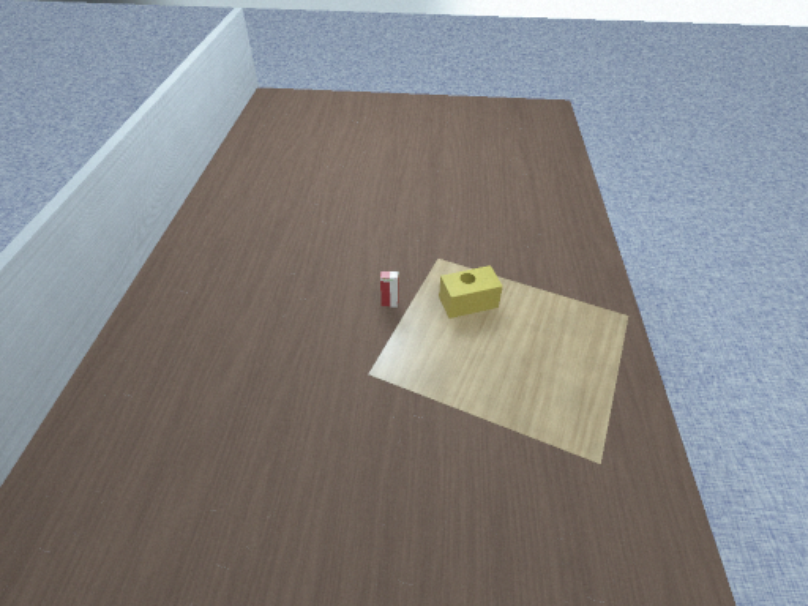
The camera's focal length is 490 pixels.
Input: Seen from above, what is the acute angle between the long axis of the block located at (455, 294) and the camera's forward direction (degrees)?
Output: 73
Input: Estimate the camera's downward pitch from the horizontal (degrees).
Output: 47
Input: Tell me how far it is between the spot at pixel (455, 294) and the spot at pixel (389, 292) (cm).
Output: 10.9
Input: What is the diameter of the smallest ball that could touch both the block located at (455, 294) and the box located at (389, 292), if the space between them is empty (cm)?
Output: 7.0
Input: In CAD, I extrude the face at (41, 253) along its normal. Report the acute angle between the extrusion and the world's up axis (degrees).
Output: 90
